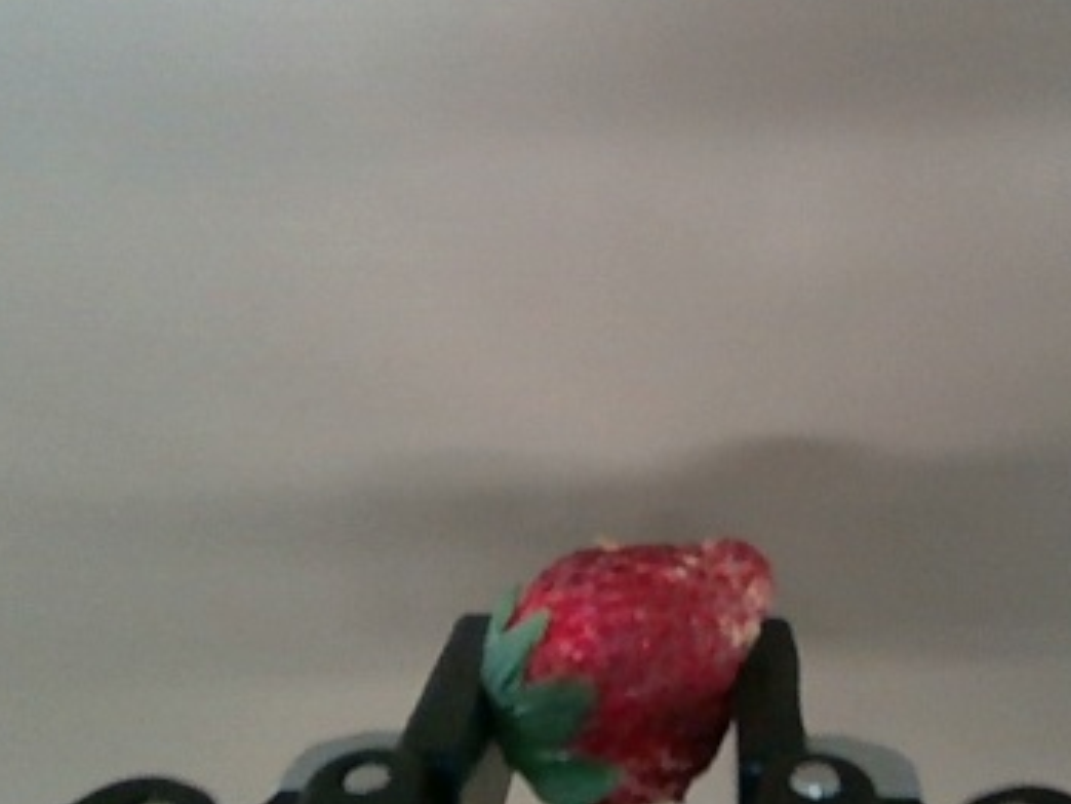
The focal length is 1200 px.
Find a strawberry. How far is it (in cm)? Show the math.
Location: (613, 657)
Opposite edges: (489, 631), (728, 711)
Size in the image = √((728 − 489)² + (711 − 631)²) = 252 px
Real size ≈ 3.0 cm
Distance from the camera = focal length × real size ÷ size in the image = 1200 × 3.0 ÷ 252 = 14.3 cm
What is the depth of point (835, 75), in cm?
16.7
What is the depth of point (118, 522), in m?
0.196
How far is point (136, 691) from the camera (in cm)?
20.6
